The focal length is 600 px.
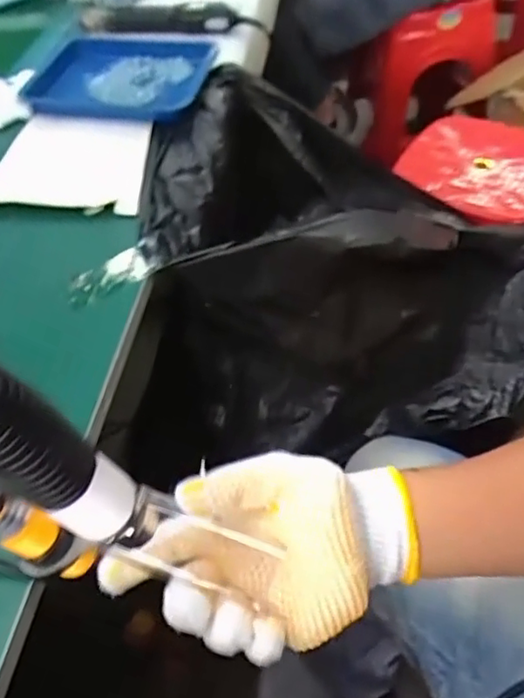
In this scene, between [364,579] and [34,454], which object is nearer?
[34,454]

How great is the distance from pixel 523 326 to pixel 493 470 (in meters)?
0.402

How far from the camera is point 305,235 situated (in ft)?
2.001

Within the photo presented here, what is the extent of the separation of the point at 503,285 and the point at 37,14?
0.862 meters

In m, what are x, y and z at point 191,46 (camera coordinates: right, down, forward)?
(-0.093, -0.397, 0.772)

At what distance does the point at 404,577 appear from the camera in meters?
0.377

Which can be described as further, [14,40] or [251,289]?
[14,40]

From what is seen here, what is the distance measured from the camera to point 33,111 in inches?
27.78

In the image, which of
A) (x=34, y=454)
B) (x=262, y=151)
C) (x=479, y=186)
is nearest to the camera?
(x=34, y=454)

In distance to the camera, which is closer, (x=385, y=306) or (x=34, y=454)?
(x=34, y=454)

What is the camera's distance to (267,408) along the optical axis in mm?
751

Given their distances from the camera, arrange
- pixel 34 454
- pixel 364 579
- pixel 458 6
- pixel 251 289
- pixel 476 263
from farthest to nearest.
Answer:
1. pixel 458 6
2. pixel 476 263
3. pixel 251 289
4. pixel 364 579
5. pixel 34 454

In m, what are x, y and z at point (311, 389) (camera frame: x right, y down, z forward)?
(0.062, 0.050, 0.756)

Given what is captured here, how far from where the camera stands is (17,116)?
28.57 inches

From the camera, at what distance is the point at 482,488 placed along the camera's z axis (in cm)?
39.2

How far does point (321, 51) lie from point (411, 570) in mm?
1474

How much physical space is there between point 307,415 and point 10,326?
359 millimetres

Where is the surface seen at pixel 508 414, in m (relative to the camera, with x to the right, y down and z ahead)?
(0.301, 0.079, 0.740)

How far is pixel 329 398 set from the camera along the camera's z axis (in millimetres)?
754

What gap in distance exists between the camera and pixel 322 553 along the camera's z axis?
0.346 metres

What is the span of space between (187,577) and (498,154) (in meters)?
0.998

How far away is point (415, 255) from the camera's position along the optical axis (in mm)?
660

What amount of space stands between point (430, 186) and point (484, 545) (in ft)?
2.736
